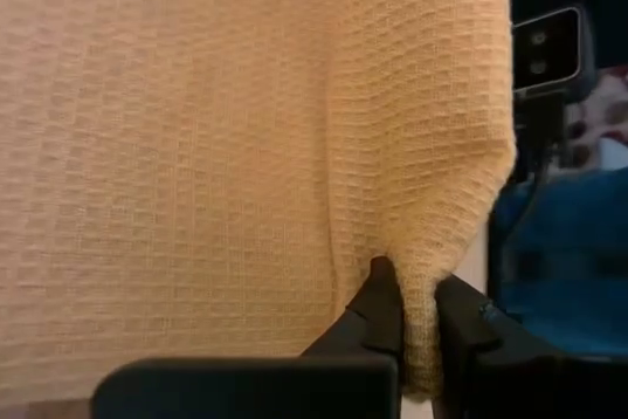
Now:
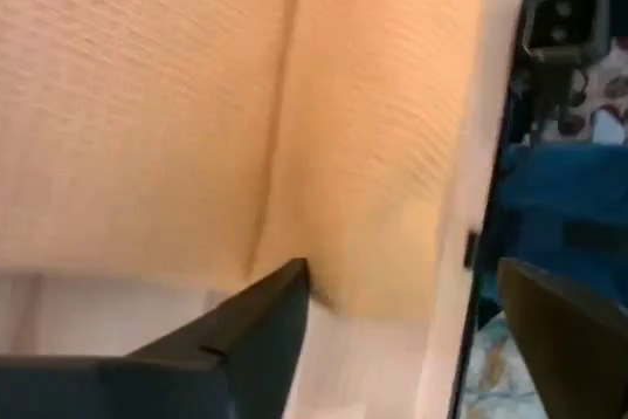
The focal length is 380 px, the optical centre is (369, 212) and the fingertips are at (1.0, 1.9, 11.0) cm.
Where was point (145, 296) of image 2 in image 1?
out of view
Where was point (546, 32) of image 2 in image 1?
[525, 68]
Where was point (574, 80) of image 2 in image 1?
[567, 114]
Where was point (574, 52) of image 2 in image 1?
[561, 86]
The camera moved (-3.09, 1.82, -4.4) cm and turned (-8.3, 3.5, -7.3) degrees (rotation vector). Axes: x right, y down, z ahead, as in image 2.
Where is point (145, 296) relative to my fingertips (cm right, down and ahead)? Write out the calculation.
Same point in image 1: out of view, so can't triangulate
Depth by eye ≈ 10.7 cm
Right of the camera = (x - centre x) × depth / focal length = (145 - 369) × 10.7 / 380 = -6.3 cm
Down from the camera = (y - centre y) × depth / focal length = (296 - 212) × 10.7 / 380 = 2.4 cm
From the fingertips = (right, down, depth) - fingertips = (-6.3, 2.4, 10.7) - (1.0, 1.9, 11.0) = (-7.3, 0.5, -0.3) cm
Between the fingers? no
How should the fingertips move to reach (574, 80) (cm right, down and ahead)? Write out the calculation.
Same point in image 1: (567, 114)
Lens distortion: small
With the camera's turn undone = (567, 114) rotated by (8.3, -3.5, 7.3) degrees = (561, 82)
Parallax in x = 561 - 574 = -13 px
Pixels from centre = 561 - 369 = 192 px
Depth = (focal length × move right - pixels from centre × move ahead) / parallax = (380 × (-3.09) - 192 × (-4.4)) / (-13) = (-1174.2 - (-844.8)) / (-13) = -329.4 / (-13) = 25.3 cm
Right of the camera ≈ 13.9 cm
Down from the camera ≈ -8.9 cm
From the fingertips = (right, down, depth) - fingertips = (13.9, -8.9, 25.3) - (1.0, 1.9, 11.0) = (12.9, -10.8, 14.3) cm
Between the fingers? no
